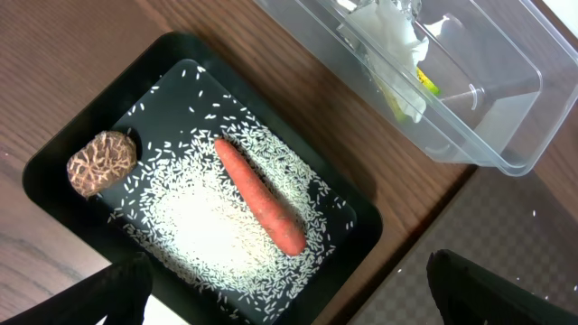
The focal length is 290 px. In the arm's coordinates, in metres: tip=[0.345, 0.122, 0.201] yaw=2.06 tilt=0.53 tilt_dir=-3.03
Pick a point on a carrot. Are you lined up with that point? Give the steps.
Carrot: at (275, 218)
Spot straight below the gripper: (246, 205)
Error right in the image ≈ 0.027 m
Error up in the image ≈ -0.011 m
Image right, in the arm's axes = (cos(yaw), sin(yaw)) = (cos(2.06), sin(2.06)) = (-0.470, 0.883)
Image up, in the arm's axes = (-sin(yaw), cos(yaw)) = (-0.883, -0.470)
Move = error right × image right + error up × image up = 0.027 × (-0.470, 0.883) + (-0.011) × (-0.883, -0.470) = (-0.003, 0.029) m
Goal = tip + move = (0.345, 0.122) + (-0.003, 0.029) = (0.342, 0.151) m
Distance to move = √((-0.003)² + 0.029²) = 0.029 m
Lined up (within 0.02 m)? 0.029 ≥ 0.02, so no
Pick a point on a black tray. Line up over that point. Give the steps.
Black tray: at (81, 215)
Spot straight below the gripper: (246, 205)
Error right in the image ≈ -0.147 m
Error up in the image ≈ -0.009 m
Image right, in the arm's axes = (cos(yaw), sin(yaw)) = (cos(2.06), sin(2.06)) = (-0.470, 0.883)
Image up, in the arm's axes = (-sin(yaw), cos(yaw)) = (-0.883, -0.470)
Move = error right × image right + error up × image up = -0.147 × (-0.470, 0.883) + (-0.009) × (-0.883, -0.470) = (0.077, -0.126) m
Goal = tip + move = (0.345, 0.122) + (0.077, -0.126) = (0.422, -0.004) m
Distance to move = √(0.077² + (-0.126)²) = 0.148 m
Lined up before moving (within 0.02 m)? 0.148 ≥ 0.02, so no
